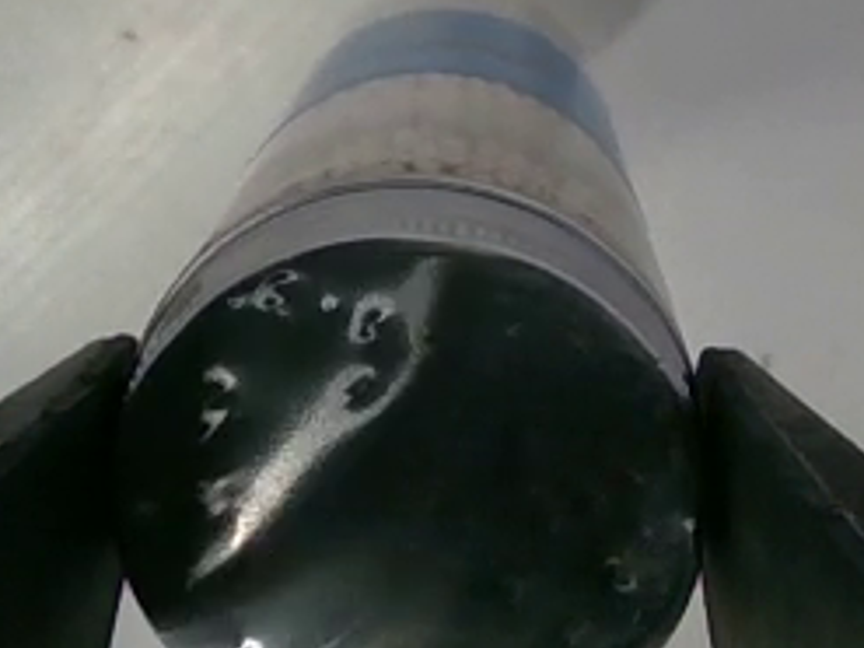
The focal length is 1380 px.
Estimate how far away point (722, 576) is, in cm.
13.0
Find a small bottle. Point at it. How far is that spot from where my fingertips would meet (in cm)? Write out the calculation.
Where the fingertips would meet: pixel (416, 377), depth ≈ 14.9 cm
Small bottle: pixel (411, 425), depth ≈ 12.8 cm
Forward = object depth - fingertip depth = 12.8 - 14.9 = -2.1 cm
Right of the fingertips ≈ 0.0 cm
Down from the fingertips ≈ 0.2 cm
Distance = √(forward² + right² + down²) = √((-2.1)² + 0.0² + 0.2²) = 2.1 cm
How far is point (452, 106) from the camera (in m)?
0.165
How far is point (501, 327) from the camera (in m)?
0.127
